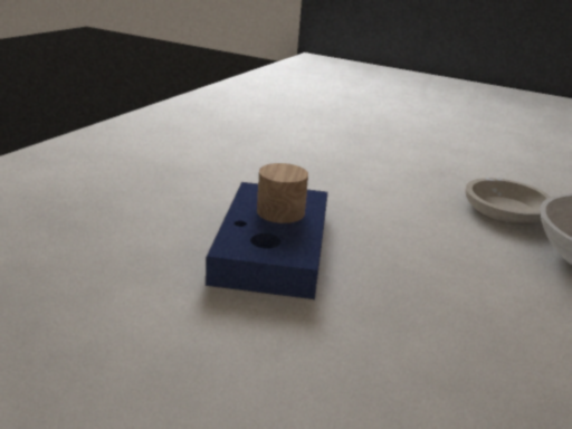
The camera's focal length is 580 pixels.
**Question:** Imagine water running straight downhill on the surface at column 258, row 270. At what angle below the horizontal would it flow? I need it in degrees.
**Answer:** 90°.

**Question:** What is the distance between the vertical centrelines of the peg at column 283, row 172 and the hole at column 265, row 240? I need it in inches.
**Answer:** 1.4 in.

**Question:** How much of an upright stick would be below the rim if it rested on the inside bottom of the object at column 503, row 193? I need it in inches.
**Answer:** 0.4 in.

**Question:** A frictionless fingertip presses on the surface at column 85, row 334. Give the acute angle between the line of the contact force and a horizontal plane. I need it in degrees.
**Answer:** 90°.

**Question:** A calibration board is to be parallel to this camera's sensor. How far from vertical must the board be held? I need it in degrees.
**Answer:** 26°.

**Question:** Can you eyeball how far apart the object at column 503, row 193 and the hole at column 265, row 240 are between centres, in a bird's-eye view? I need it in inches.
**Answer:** 7.3 in.

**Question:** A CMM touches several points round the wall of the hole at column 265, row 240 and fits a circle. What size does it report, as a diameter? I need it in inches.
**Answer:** 0.6 in.

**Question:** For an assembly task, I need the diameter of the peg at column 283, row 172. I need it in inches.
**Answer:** 1.1 in.

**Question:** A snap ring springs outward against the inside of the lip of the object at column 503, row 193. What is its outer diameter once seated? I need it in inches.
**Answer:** 1.9 in.

